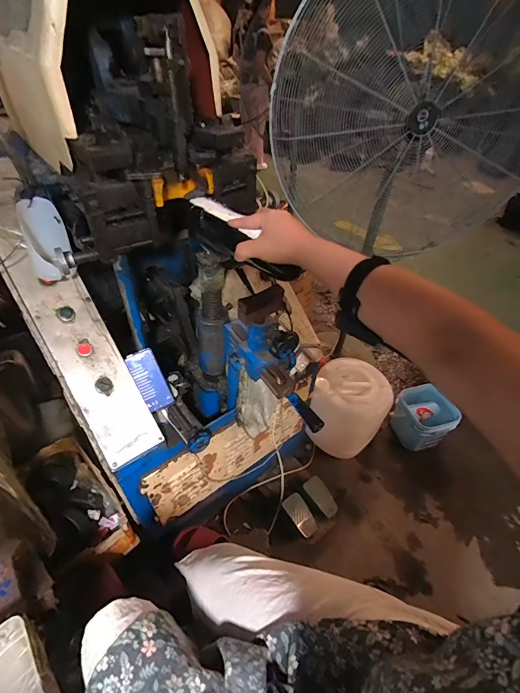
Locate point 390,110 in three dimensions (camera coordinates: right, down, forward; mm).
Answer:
(329, -594, 886)

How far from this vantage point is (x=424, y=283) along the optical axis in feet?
1.295

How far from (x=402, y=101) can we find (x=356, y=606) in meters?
1.029

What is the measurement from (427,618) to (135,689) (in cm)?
37.3

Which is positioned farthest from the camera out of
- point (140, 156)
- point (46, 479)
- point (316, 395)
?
point (316, 395)

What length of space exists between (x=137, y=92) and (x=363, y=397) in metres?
1.144

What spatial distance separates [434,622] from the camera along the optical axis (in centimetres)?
47.0

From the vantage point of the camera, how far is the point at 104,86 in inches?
25.28

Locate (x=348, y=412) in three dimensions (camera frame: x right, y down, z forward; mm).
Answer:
(329, 247, 1316)

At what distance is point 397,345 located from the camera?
0.406 metres

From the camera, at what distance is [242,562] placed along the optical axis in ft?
1.996

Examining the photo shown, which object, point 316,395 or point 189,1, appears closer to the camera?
point 189,1

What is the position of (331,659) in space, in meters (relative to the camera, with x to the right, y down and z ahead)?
(0.088, 0.384, 0.433)

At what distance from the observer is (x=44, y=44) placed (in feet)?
1.673

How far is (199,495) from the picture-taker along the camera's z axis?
3.484ft

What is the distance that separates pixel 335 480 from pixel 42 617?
1047 millimetres

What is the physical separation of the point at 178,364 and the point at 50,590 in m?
0.807

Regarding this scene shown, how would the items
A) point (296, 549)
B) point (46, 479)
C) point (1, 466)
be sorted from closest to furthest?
point (1, 466) < point (46, 479) < point (296, 549)

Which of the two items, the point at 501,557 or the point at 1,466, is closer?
the point at 1,466

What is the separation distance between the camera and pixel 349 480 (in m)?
1.445

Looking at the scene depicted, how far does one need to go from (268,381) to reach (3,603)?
0.548m

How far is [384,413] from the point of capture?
4.468 feet

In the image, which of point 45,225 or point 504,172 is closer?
point 45,225
